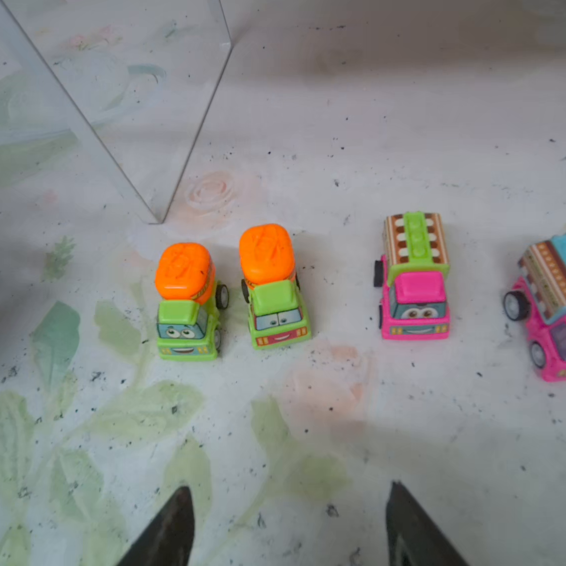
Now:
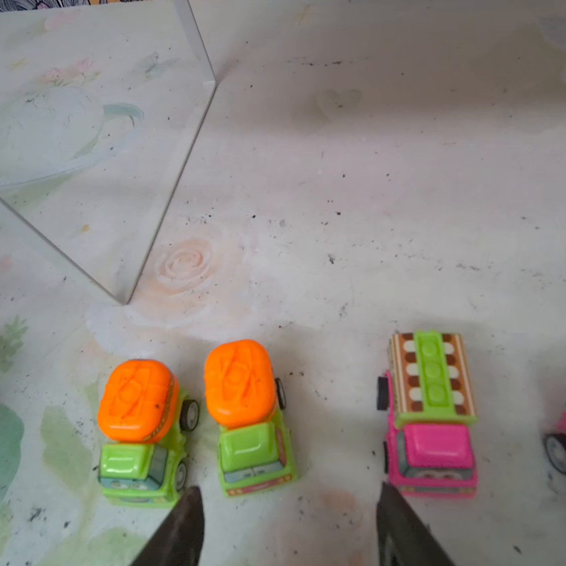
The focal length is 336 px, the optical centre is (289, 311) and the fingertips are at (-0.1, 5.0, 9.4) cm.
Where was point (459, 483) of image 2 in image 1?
[435, 321]
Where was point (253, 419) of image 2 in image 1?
[279, 276]
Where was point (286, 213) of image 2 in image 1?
[297, 149]
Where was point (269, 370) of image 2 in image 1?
[290, 244]
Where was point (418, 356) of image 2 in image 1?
[406, 228]
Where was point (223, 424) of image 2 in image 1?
[255, 281]
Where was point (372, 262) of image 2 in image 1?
[371, 184]
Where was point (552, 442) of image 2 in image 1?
[509, 299]
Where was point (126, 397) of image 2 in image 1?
[177, 265]
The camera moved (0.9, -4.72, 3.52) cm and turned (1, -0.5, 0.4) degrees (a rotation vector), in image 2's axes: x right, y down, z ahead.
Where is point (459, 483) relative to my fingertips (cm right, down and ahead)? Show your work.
Match in image 1: (435, 321)
Lens distortion: small
Without the rotation = (435, 321) rotated by (-1, 0.5, -0.4) degrees = (439, 326)
Disparity in y = 326 - 483 = -157 px
Pixels from centre = 326 - 311 = 15 px
Depth = (focal length · move down - pixels from centre · move ahead) / disparity = (336 · (-4.72) - 15 · 3.52) / (-157) = (-1585.92 - 52.8) / (-157) = -1638.72 / (-157) = 10.4 cm
Right of the camera ≈ 5.3 cm
Down from the camera ≈ 5.0 cm
From the fingertips = (right, down, depth) - fingertips = (5.3, 5.0, 10.4) - (-0.1, 5.0, 9.4) = (5.4, 0.0, 1.0) cm
Is that point where the fingertips would close? no
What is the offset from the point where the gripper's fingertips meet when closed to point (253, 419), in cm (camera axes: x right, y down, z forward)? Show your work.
Match in image 1: (279, 276)
Lens distortion: small
Without the rotation = (279, 276) rotated by (-1, 0.5, -0.4) degrees = (282, 282)
Disparity in y = 282 - 419 = -137 px
Pixels from centre = 282 - 311 = -29 px
Depth = (focal length · move down - pixels from centre · move ahead) / disparity = (336 · (-4.72) - (-29) · 3.52) / (-137) = (-1585.92 - (-102.08)) / (-137) = -1483.84 / (-137) = 10.8 cm
Right of the camera ≈ -1.2 cm
Down from the camera ≈ 3.3 cm
From the fingertips = (right, down, depth) - fingertips = (-1.2, 3.3, 10.8) - (-0.1, 5.0, 9.4) = (-1.1, -1.7, 1.4) cm
Is that point where the fingertips would close? no
